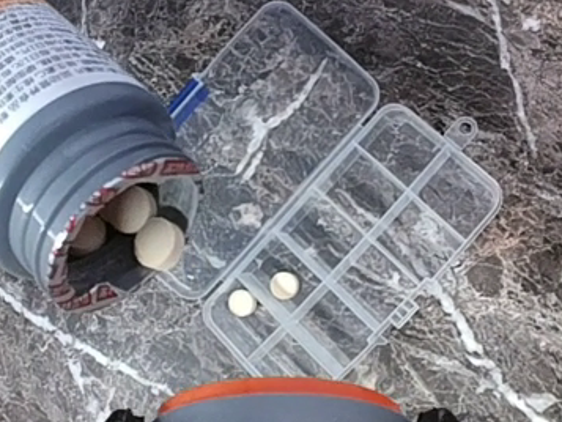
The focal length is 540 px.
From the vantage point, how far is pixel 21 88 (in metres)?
0.098

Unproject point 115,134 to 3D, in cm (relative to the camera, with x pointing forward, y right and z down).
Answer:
(10.3, -3.3, -1.5)

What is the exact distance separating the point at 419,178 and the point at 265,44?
0.103 m

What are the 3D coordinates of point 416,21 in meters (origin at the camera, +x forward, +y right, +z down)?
(0.239, 0.065, -0.089)

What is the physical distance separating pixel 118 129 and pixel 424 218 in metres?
0.156

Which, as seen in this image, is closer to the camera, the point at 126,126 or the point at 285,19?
the point at 126,126

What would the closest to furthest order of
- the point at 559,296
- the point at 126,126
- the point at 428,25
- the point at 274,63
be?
1. the point at 126,126
2. the point at 559,296
3. the point at 428,25
4. the point at 274,63

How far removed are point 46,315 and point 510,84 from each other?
27.0 cm

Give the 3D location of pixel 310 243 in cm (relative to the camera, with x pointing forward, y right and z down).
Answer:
(24.2, 1.3, 1.4)

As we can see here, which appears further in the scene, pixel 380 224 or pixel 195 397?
pixel 380 224

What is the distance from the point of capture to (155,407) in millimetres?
255

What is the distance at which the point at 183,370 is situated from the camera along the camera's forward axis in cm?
25.3

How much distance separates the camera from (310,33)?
25.6 cm

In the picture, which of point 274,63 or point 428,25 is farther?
point 274,63

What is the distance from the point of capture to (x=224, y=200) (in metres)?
0.258

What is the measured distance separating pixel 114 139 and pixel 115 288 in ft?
0.122

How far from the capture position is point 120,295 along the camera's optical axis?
12.2cm

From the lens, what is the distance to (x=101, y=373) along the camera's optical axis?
267 mm

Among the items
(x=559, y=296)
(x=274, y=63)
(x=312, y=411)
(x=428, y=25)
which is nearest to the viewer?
(x=312, y=411)

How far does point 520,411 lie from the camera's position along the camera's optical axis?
20.2 cm

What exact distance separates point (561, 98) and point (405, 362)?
134 millimetres

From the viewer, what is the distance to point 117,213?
0.118 m

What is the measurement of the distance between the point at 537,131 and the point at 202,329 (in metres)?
0.178
